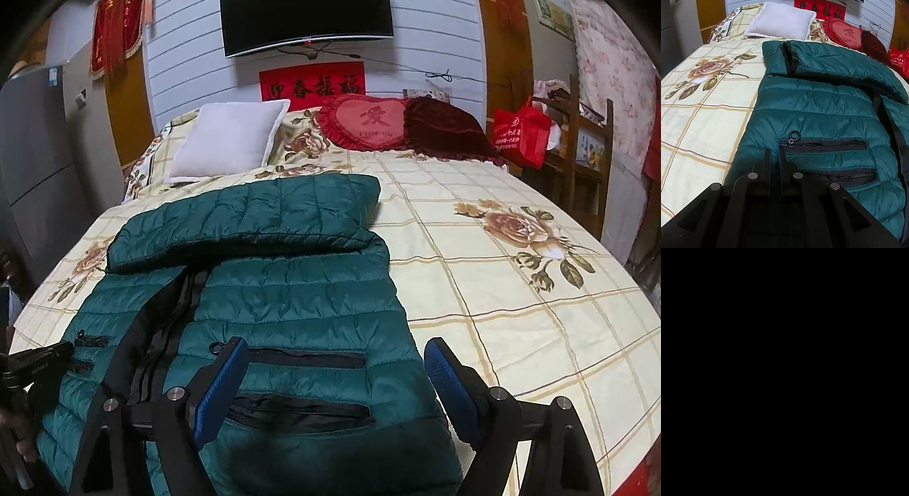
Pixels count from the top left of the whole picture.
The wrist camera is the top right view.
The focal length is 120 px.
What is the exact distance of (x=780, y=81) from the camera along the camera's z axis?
0.639 ft

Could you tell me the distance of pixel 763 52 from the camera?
28.7 cm

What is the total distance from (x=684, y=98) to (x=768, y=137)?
24.4 centimetres

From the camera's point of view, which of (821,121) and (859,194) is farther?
(821,121)

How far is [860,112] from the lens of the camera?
16.3cm

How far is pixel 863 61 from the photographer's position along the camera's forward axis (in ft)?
0.72

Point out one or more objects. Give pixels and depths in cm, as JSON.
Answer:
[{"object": "dark green quilted puffer jacket", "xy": [824, 114], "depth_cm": 15.7}, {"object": "sleeve", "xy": [833, 61], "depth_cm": 19.8}]

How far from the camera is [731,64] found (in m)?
0.31

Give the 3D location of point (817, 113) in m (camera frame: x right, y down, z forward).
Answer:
(0.043, -0.014, 0.157)

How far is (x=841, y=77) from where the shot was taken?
7.43 inches

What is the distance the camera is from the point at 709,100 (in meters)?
0.20

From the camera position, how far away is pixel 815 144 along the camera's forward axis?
128 mm

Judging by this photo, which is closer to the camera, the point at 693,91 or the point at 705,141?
the point at 705,141

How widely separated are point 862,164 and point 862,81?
0.17m

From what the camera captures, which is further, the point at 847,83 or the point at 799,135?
the point at 847,83

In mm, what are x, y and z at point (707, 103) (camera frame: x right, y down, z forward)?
(-148, -41, 195)

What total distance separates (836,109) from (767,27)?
0.71 metres

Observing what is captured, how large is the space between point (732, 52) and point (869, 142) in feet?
1.67
